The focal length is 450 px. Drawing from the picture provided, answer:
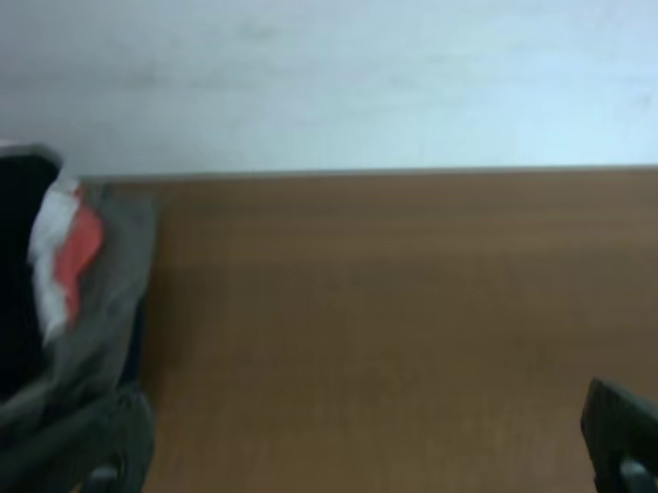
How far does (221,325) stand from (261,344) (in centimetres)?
4.3

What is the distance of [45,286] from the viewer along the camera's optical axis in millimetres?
305

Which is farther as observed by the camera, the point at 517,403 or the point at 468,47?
the point at 468,47

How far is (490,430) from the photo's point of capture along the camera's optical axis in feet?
1.086

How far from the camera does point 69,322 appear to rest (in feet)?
1.006

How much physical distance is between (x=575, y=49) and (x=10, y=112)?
619 millimetres

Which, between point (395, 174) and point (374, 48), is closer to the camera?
point (374, 48)

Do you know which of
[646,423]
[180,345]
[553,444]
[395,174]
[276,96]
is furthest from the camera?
[395,174]

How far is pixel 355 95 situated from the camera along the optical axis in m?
0.501

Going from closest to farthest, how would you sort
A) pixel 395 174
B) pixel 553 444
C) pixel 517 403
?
pixel 553 444 → pixel 517 403 → pixel 395 174

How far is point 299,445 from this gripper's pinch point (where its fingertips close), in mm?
264

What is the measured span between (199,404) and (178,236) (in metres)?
0.198

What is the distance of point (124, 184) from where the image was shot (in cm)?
55.9

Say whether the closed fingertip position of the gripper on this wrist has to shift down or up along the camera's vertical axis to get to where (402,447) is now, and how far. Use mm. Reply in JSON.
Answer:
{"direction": "down", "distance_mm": 116}

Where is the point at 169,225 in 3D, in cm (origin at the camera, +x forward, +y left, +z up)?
(50.4, 17.3, 2.3)

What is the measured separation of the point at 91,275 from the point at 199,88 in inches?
9.37

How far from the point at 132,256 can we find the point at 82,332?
9.1 cm

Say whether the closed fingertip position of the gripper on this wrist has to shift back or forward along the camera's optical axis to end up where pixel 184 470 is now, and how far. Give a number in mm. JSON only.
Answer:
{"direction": "forward", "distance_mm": 229}

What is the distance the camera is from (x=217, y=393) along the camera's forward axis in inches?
14.31

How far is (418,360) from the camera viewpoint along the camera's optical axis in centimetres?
37.6

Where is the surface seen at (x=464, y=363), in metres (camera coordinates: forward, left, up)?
(0.372, -0.116, -0.101)

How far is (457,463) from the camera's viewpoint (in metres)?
0.316

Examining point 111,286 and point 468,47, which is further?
point 468,47

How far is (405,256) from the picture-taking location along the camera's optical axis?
0.463m

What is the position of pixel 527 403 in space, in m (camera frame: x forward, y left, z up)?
(0.345, -0.160, -0.127)

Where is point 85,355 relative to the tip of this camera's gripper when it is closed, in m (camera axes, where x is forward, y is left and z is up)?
(0.215, 0.169, -0.039)

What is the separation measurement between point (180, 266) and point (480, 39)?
15.36 inches
